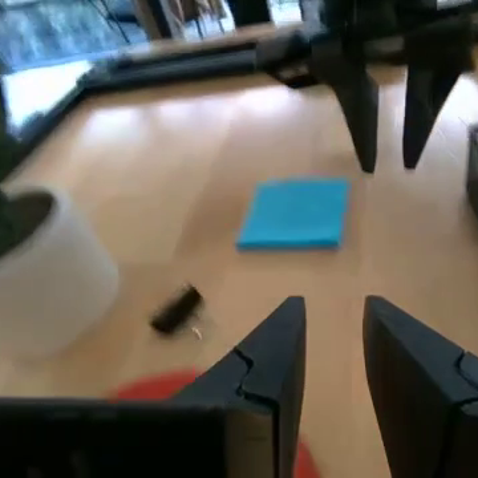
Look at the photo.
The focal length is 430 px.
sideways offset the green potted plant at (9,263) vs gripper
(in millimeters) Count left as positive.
165
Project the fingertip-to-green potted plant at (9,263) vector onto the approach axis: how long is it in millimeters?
118
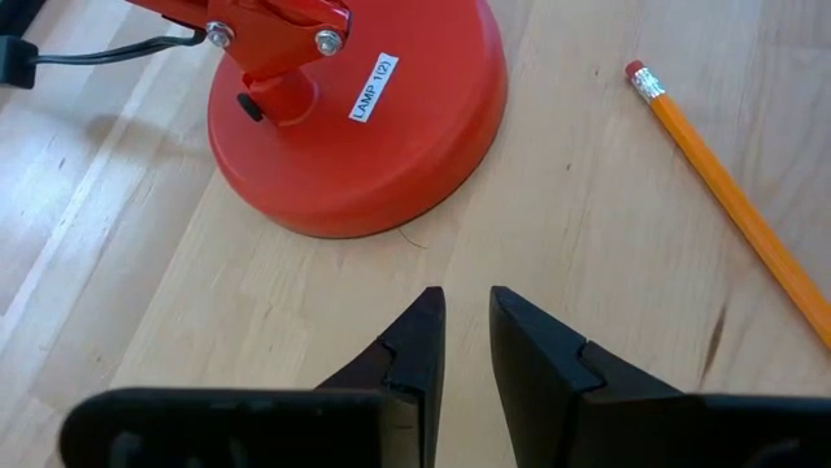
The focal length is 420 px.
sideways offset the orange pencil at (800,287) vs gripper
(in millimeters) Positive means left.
-114
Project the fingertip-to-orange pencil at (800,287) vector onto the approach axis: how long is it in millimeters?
26
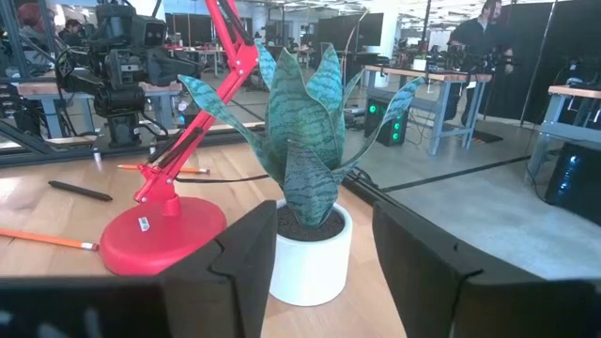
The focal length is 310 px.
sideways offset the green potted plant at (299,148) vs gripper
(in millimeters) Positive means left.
13
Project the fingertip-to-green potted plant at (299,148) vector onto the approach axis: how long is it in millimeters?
112
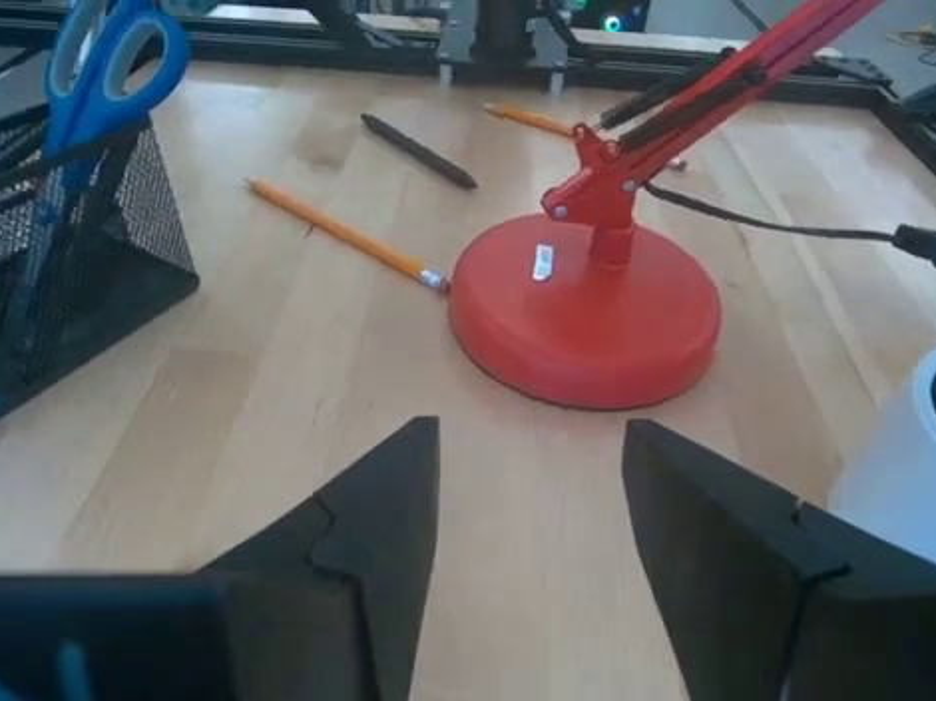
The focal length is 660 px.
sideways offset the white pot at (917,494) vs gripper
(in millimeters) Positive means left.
-142
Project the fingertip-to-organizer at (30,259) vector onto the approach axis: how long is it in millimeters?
191
